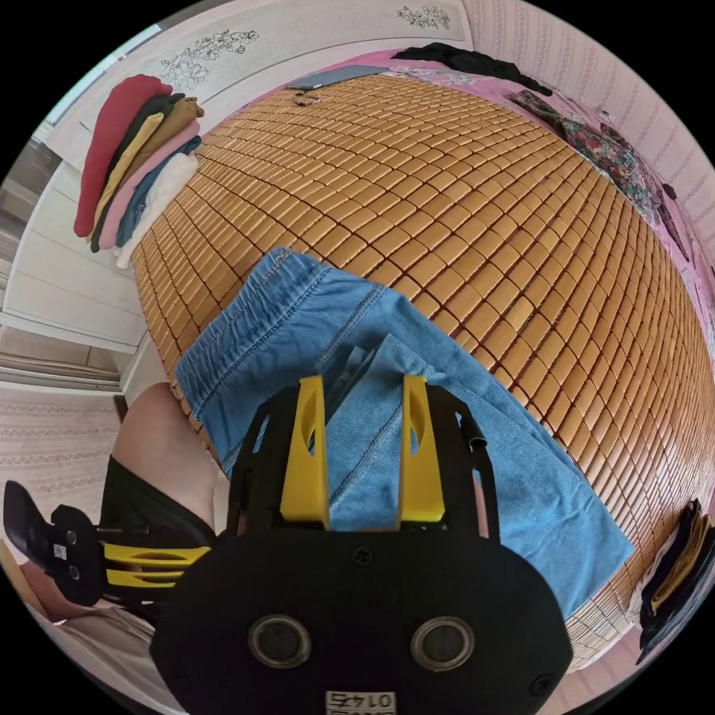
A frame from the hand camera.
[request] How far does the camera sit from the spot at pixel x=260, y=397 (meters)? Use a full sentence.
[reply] The spot at pixel x=260, y=397 is at a depth of 0.176 m.
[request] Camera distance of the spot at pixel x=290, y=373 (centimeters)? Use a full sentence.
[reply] Measured from the camera, the spot at pixel x=290, y=373 is 17.8 cm away.
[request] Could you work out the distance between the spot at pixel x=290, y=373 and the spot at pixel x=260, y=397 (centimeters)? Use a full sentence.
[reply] The estimated distance from the spot at pixel x=260, y=397 to the spot at pixel x=290, y=373 is 3.3 cm.
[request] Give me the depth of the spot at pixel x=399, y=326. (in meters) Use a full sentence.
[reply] Relative to the camera, the spot at pixel x=399, y=326 sits at a depth of 0.176 m.
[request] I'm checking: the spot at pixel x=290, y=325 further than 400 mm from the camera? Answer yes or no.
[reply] no
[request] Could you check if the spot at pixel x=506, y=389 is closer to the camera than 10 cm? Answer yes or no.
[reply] no
